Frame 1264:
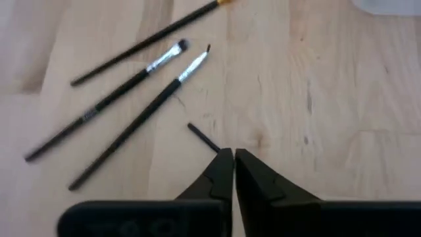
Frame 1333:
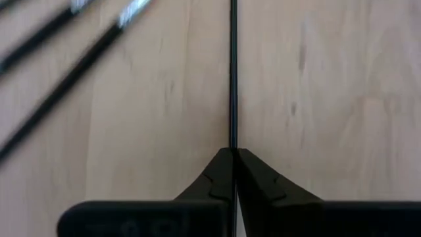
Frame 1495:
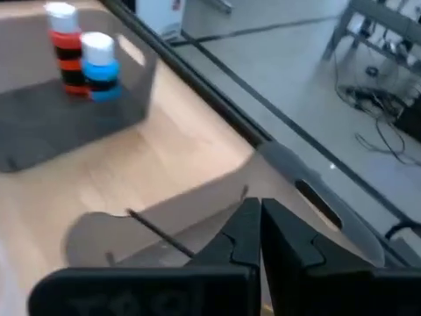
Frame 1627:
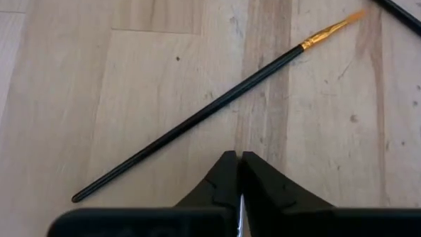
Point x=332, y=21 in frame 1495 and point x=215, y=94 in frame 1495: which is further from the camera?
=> Point x=332, y=21 in frame 1495.
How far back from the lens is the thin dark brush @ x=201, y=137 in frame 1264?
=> 5.8 inches.
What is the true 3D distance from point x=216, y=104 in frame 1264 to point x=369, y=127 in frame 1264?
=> 4.3 inches.
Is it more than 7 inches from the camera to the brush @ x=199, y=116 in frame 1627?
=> No.
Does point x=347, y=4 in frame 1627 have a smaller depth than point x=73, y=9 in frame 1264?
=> Yes.
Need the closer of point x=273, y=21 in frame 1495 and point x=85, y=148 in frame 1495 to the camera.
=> Point x=85, y=148 in frame 1495.
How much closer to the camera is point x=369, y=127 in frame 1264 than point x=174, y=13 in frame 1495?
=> 69.4 inches.
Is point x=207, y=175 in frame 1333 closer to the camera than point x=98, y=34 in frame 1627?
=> Yes.
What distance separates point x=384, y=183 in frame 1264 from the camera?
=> 5.4 inches.
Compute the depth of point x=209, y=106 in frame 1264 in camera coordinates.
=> 6.1 inches.
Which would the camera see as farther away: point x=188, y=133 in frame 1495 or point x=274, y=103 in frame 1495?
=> Point x=274, y=103 in frame 1495.
